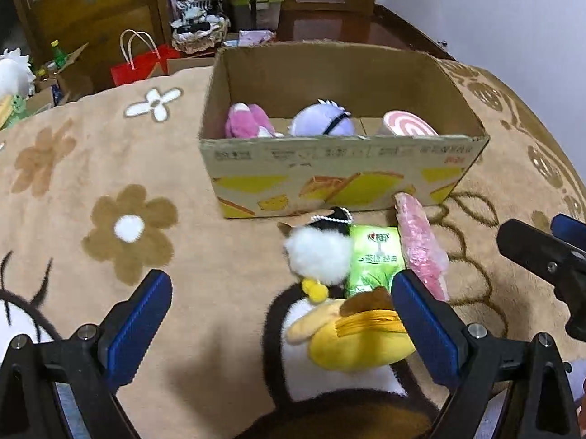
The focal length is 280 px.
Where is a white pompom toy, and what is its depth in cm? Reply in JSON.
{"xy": [322, 250], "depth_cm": 21.4}
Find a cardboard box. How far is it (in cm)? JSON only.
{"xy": [331, 175], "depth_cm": 22.1}
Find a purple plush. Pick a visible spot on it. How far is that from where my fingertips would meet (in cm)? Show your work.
Where the fingertips would meet: pixel (281, 267), depth ≈ 13.1 cm
Purple plush: pixel (322, 120), depth ≈ 28.1 cm
Ahead = object depth − fingertip depth = 28.1 − 13.1 = 15.0 cm
Right of the fingertips ≈ 4.1 cm
Down from the fingertips ≈ -11.1 cm
Total distance = √(ahead² + right² + down²) = √(15.0² + 4.1² + (-11.1)²) = 19.1 cm
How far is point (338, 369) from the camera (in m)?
0.178
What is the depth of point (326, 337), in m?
0.168
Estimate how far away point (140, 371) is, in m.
0.184
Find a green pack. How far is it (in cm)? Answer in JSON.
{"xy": [376, 259], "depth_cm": 22.0}
